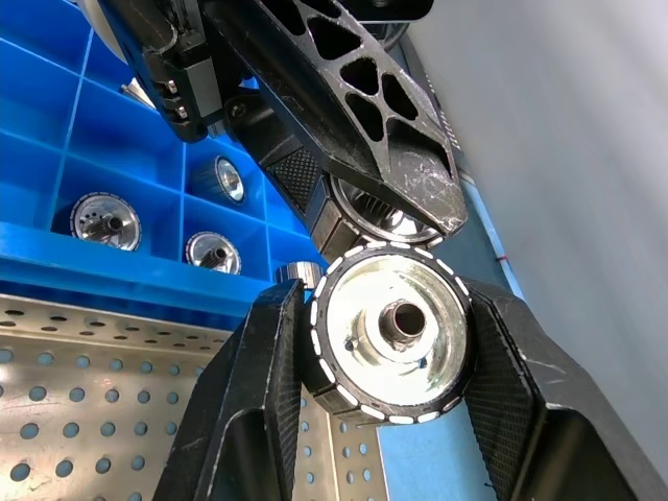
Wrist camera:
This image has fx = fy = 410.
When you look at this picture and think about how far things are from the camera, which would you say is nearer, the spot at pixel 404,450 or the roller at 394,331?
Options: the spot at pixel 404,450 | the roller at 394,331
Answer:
the roller at 394,331
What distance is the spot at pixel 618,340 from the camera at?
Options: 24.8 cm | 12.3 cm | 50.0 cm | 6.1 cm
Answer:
50.0 cm
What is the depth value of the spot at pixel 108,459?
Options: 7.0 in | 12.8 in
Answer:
7.0 in
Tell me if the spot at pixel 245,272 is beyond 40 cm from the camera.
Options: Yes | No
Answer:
No
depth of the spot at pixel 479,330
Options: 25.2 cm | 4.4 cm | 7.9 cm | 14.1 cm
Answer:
7.9 cm
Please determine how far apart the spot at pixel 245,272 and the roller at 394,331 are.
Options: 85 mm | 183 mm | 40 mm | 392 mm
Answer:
183 mm
